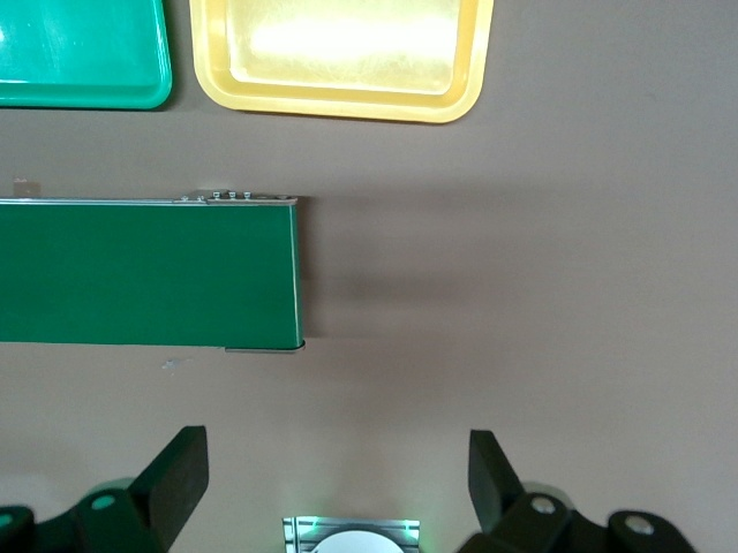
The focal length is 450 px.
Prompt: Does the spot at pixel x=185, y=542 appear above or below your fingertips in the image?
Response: The spot at pixel x=185, y=542 appears below the fingertips in the image.

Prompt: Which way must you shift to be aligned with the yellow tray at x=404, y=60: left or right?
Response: Relative to the gripper, the yellow tray at x=404, y=60 is on the right.

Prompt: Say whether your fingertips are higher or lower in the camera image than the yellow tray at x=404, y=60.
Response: In the camera image, the fingertips appear lower than the yellow tray at x=404, y=60.

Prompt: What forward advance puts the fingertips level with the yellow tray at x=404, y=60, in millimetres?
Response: In the pointing direction, the distance still to close between the jaws and the yellow tray at x=404, y=60 is 289mm.

